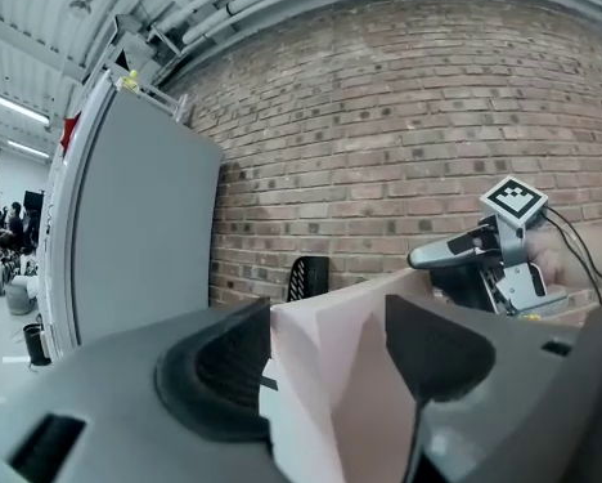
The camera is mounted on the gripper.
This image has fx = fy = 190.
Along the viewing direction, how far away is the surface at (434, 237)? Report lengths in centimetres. 50 cm
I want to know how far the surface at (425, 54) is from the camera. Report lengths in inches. 18 in
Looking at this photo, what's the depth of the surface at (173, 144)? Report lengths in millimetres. 575 mm
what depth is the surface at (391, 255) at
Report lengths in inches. 22 in
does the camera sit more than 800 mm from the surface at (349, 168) no
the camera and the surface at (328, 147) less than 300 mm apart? no
